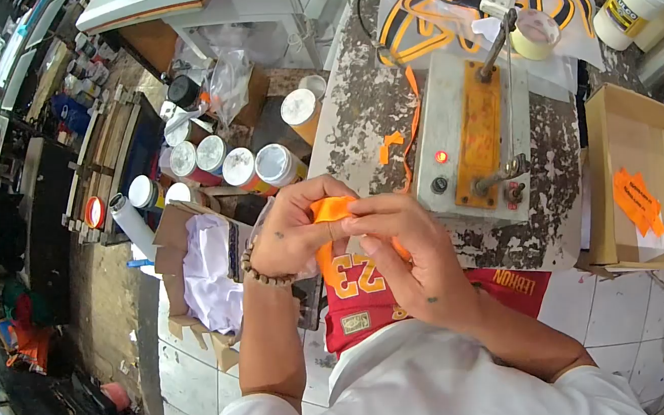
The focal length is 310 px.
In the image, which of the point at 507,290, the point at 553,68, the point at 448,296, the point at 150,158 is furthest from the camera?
the point at 150,158

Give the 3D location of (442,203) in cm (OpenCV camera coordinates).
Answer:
(10.1, -0.3, 27.2)

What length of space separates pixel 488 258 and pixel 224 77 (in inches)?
32.43

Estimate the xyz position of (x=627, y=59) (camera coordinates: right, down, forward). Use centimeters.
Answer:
(56.3, -28.5, 34.2)

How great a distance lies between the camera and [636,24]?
10.18 inches

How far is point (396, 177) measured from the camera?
0.413 meters

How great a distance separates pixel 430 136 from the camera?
0.287m

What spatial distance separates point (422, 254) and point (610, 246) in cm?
27.7

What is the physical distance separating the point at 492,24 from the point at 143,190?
0.956 meters

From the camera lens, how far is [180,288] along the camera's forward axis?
734mm

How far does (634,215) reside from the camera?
1.030 ft

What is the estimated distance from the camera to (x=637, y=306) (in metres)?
0.847

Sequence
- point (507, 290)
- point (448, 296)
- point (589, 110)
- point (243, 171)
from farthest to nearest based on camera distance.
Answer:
point (243, 171) → point (507, 290) → point (589, 110) → point (448, 296)

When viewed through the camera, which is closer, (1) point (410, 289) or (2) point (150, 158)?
(1) point (410, 289)

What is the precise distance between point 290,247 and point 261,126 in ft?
2.447

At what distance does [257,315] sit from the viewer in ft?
1.130

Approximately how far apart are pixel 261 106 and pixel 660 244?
109.0 centimetres

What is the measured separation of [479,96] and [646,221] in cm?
38.3

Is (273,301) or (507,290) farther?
(507,290)

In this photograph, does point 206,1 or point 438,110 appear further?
point 206,1

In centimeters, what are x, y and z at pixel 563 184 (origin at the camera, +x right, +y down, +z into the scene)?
(33.1, -2.7, 35.7)

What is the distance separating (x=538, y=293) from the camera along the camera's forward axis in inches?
20.45

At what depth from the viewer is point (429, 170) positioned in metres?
0.281
